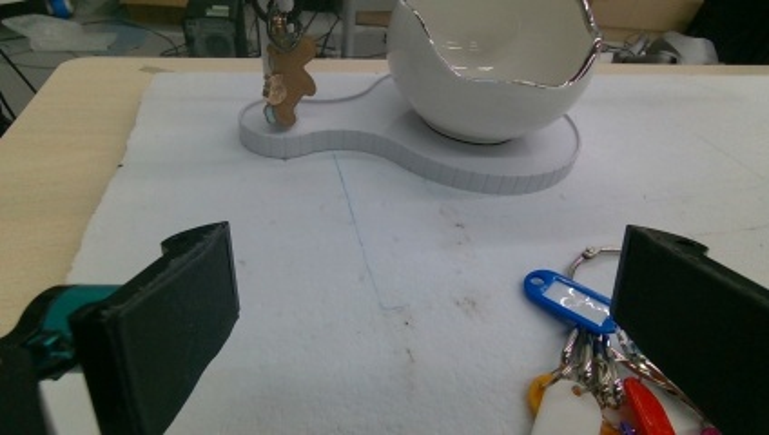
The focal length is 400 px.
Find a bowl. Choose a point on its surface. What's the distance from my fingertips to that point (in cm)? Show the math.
Where the fingertips would meet: pixel (418, 243), depth: about 11.4 cm
Bowl: pixel (492, 58), depth: about 30.3 cm
Forward = object depth - fingertip depth = 30.3 - 11.4 = 18.9 cm
Right of the fingertips: about 7.4 cm
Down from the fingertips: about -13.0 cm
Straight-line distance = sqrt(forward^2 + right^2 + down^2) = sqrt(18.9^2 + 7.4^2 + (-13.0)^2) = 24.1 cm
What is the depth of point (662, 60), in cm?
187.6
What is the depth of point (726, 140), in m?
0.356
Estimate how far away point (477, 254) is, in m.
0.216
